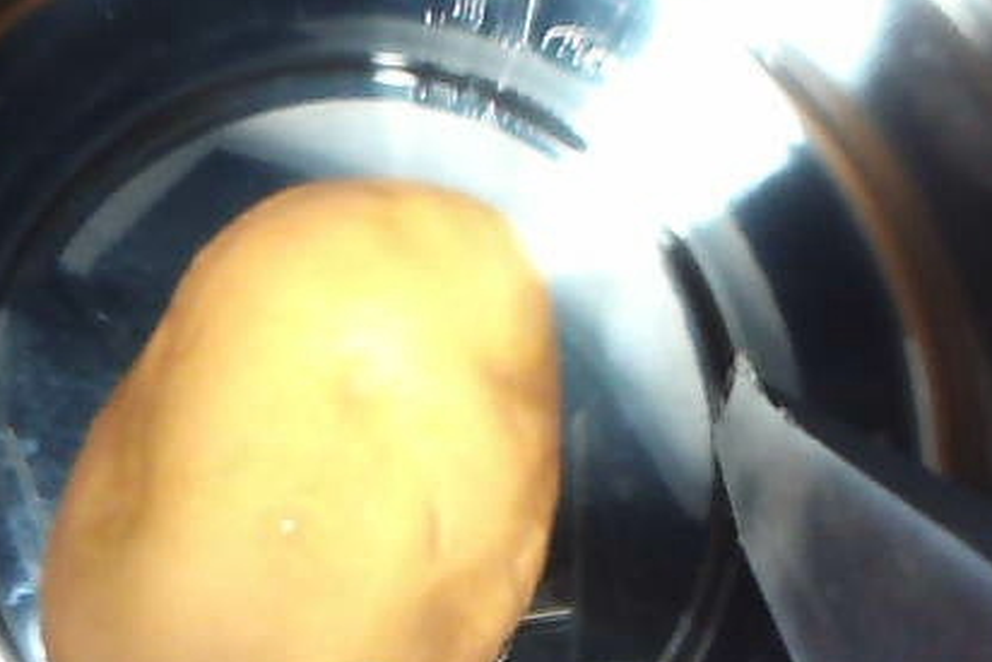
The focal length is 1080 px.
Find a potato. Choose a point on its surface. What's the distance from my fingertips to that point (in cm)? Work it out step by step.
Where the fingertips would meet: at (343, 398), depth ≈ 13.4 cm
Potato: at (311, 492), depth ≈ 11.9 cm
Ahead = object depth - fingertip depth = 11.9 - 13.4 = -1.5 cm
Right of the fingertips ≈ -0.3 cm
Down from the fingertips ≈ 0.7 cm
Total distance = √(ahead² + right² + down²) = √((-1.5)² + (-0.3)² + 0.7²) = 1.7 cm
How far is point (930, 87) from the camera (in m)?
0.134
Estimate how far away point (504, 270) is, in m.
0.136
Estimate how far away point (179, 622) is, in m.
0.116
